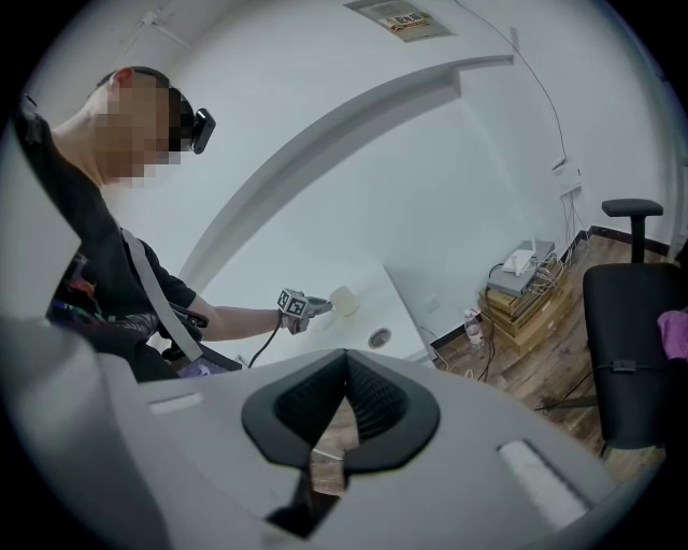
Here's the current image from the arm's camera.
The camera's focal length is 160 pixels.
Give the depth of the point at (407, 307) relative to the camera.

Depth: 920mm.

Give the depth of the point at (463, 246) relative to the camera.

Depth: 792mm.

Give the depth of the point at (417, 265) relative to the camera.

Depth: 841mm.

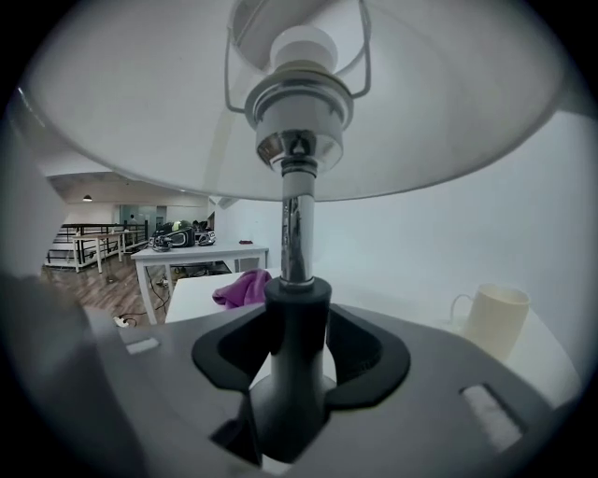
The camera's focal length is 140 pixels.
Give the depth of the point at (192, 201) relative to the camera.

Depth: 4038mm.

Give the depth of the point at (194, 245) relative to the camera.

Depth: 1108mm.

Give the depth of the point at (392, 290) relative to the camera.

Depth: 331mm.

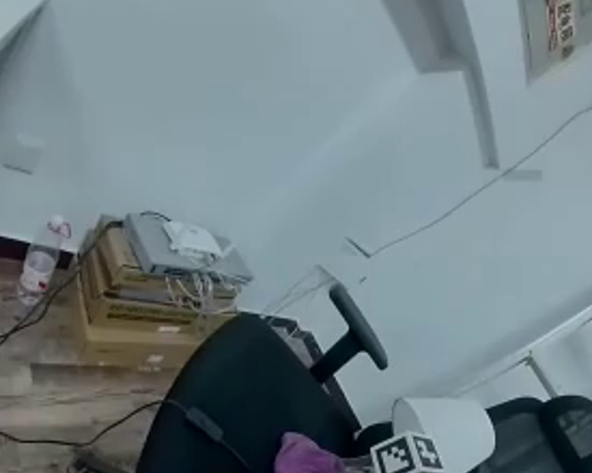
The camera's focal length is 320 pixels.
Give the depth of the point at (388, 52) relative to the camera.

Depth: 1074mm.

Give the depth of the point at (194, 271) relative to the camera.

Depth: 998mm.

Give the depth of the point at (556, 256) relative to the camera.

Depth: 1261mm.

